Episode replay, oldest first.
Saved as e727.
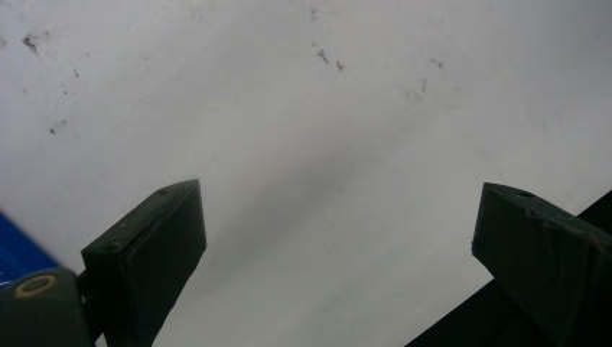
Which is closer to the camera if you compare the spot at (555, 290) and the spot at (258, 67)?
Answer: spot at (555, 290)
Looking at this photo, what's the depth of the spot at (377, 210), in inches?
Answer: 7.0
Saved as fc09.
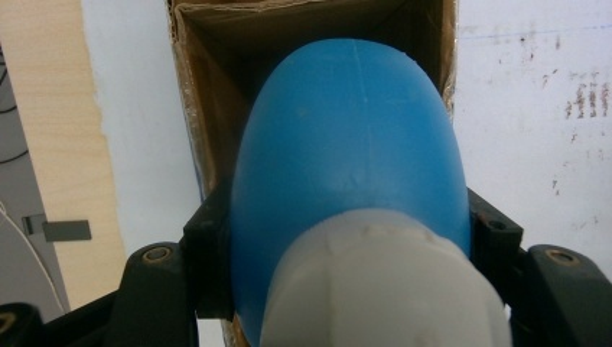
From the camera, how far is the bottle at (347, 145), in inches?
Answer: 2.8
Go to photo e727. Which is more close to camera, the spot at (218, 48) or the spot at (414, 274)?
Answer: spot at (218, 48)
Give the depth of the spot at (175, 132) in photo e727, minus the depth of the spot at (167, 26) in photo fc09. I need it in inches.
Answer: -4.0
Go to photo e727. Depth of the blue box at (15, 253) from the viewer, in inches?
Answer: 6.1
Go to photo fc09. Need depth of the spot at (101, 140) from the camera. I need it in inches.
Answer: 11.5
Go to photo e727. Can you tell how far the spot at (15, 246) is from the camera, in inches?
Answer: 6.2
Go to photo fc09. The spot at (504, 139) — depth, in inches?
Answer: 11.3
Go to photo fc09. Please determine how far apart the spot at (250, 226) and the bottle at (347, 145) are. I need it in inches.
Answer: 1.2
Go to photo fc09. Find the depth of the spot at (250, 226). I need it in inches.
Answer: 2.9
